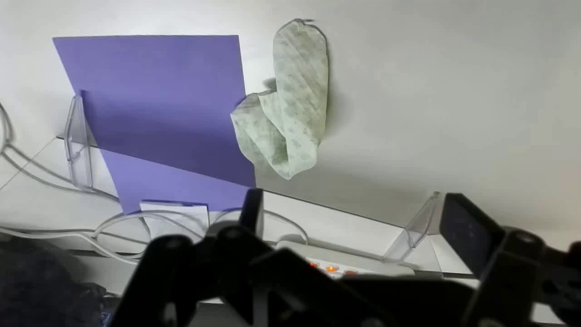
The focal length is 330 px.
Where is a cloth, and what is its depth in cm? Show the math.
Location: (279, 116)
Opposite edges: (257, 168), (326, 43)
Size in the image = sqrt((326 - 257)**2 + (168 - 43)**2) = 143 px
Actual size ~ 21.6 cm
Distance = focal length * actual size / size in the image = 330 * 21.6 / 143 = 49.8 cm
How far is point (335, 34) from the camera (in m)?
0.45
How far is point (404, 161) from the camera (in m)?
0.57
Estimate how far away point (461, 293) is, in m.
0.09
